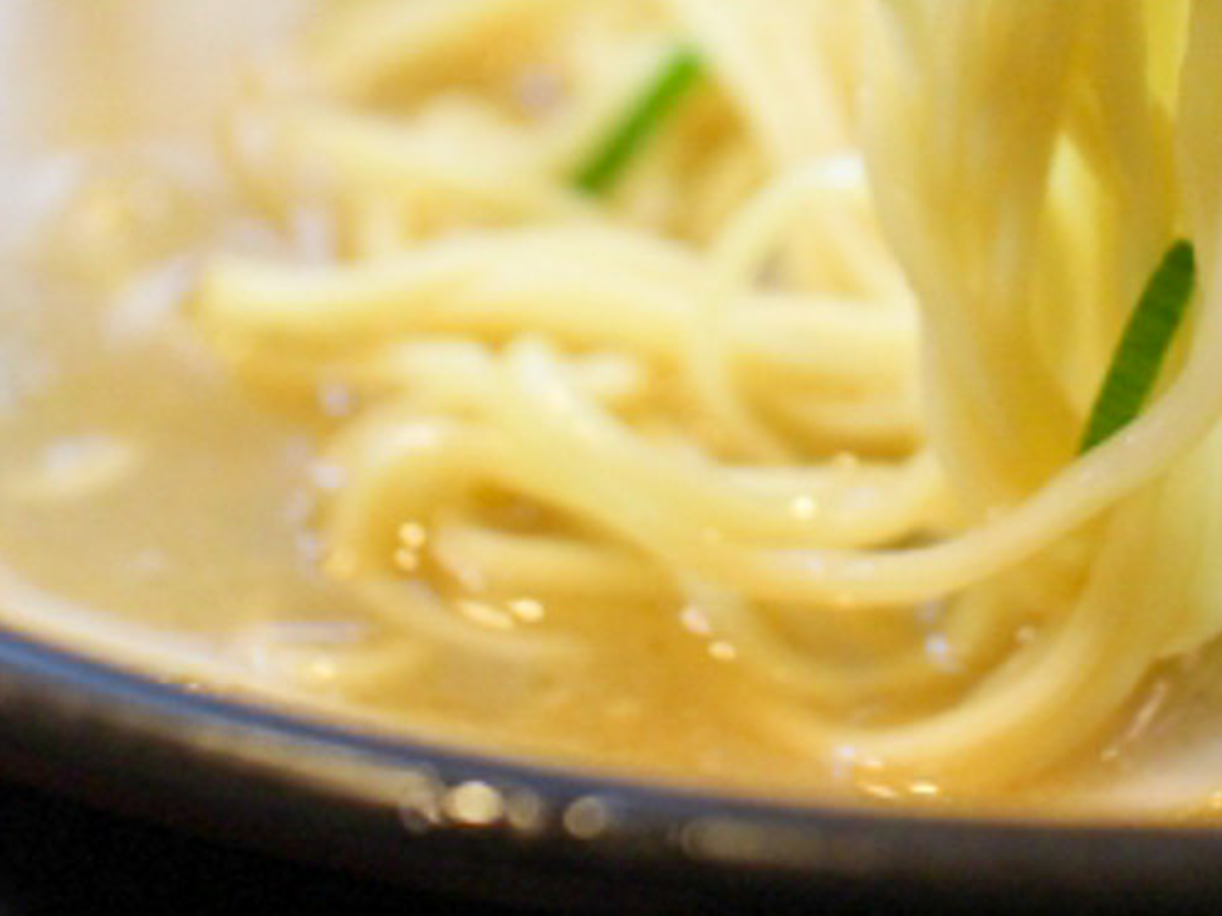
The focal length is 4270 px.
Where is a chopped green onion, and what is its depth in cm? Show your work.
Pixel: (1142, 346)
Endpoints: (1083, 451), (1188, 246)
Size in the image = √((1188 − 1083)² + (451 − 246)²) = 230 px
Actual size ≈ 1.5 cm
Distance = focal length × actual size ÷ size in the image = 4270 × 1.5 ÷ 230 = 27.8 cm
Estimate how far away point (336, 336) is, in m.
0.332
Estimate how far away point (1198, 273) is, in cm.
26.9
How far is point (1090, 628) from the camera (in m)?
0.281
